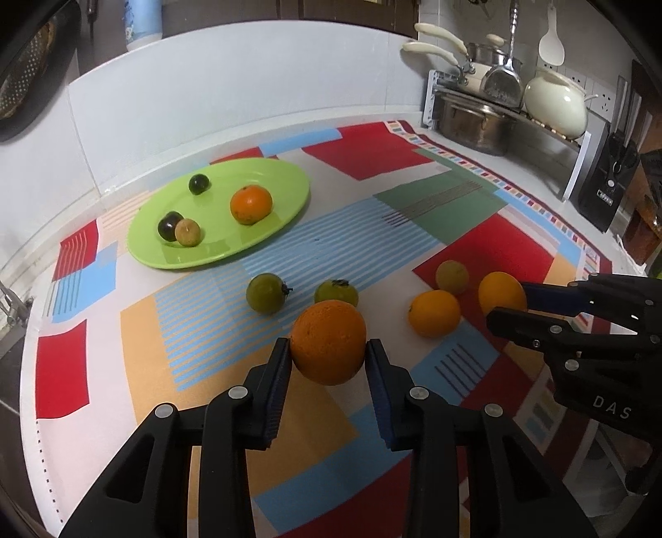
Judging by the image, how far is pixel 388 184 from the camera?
303 millimetres

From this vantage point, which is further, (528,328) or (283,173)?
(283,173)

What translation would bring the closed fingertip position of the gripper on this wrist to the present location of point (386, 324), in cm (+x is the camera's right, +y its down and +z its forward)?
(4.0, -0.5, 3.9)

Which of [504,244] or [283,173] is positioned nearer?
[504,244]

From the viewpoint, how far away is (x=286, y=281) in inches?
7.73

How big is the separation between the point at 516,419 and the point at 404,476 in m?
0.085

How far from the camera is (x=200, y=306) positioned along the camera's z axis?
7.10 inches

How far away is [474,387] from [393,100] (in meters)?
0.591

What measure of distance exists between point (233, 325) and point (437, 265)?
17.3cm

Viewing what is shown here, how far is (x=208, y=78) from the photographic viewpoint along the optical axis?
254 millimetres

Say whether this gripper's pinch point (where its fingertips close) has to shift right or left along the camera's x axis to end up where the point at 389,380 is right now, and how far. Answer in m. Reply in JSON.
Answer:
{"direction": "right", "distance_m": 0.022}

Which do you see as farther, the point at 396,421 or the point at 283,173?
the point at 283,173

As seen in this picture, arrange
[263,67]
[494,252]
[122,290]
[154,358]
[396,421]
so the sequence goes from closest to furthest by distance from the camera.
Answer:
[396,421] → [154,358] → [122,290] → [494,252] → [263,67]

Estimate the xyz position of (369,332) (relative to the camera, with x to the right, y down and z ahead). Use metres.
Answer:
(0.028, 0.035, 0.165)

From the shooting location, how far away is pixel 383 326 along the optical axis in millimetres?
169

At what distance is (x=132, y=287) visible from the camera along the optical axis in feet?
0.633

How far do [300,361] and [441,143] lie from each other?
1.808ft

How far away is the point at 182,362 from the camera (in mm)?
148

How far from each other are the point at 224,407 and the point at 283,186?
256 millimetres

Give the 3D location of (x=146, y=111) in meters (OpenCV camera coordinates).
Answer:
(-0.260, -0.243, 0.231)

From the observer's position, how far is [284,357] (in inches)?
3.93

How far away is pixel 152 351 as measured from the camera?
15.1 cm

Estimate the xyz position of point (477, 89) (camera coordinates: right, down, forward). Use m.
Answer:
(0.328, -0.419, 0.363)

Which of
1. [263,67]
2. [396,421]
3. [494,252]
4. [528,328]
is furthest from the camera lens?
[263,67]

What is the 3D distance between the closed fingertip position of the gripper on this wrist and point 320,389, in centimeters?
3.1

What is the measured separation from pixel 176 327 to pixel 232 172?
23.7 centimetres

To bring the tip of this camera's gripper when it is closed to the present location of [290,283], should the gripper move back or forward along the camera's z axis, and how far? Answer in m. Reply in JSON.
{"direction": "forward", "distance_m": 0.064}
